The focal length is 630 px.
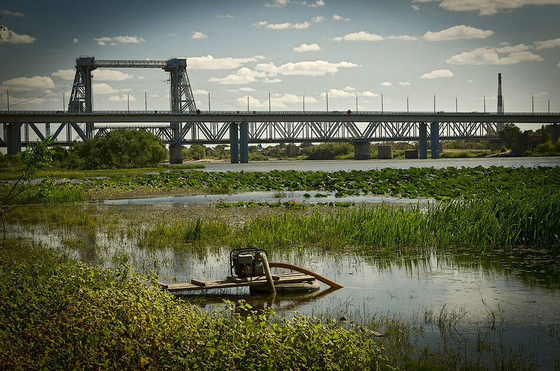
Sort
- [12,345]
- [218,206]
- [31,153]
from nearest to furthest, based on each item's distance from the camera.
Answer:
[12,345] < [31,153] < [218,206]

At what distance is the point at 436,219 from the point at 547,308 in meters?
7.04

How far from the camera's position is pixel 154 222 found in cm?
2266

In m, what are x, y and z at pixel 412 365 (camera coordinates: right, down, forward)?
(1.68, 2.29, 7.97)

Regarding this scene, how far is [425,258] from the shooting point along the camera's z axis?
15453mm

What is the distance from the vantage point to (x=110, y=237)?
19.4 m

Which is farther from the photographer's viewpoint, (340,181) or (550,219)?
(340,181)

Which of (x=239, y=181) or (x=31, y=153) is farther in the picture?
(x=239, y=181)

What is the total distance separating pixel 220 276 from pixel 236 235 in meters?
4.68

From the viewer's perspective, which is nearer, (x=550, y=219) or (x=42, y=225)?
(x=550, y=219)

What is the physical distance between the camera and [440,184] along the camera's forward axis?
3456 centimetres

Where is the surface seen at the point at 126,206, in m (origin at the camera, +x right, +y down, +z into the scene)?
(-7.62, 1.02, 31.12)

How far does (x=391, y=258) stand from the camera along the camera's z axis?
15523mm

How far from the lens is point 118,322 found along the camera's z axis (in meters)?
6.73

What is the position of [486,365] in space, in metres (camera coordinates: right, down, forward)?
(2.65, 2.32, 8.08)

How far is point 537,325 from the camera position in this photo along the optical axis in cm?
984

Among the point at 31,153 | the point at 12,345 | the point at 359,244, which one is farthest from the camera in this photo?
the point at 359,244

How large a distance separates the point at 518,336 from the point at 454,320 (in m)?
1.11

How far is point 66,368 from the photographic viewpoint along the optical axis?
607 centimetres

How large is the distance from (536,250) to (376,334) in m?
8.40

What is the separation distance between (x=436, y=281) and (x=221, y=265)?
4955 millimetres

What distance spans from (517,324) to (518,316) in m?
0.51

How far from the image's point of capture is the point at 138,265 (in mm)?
14820
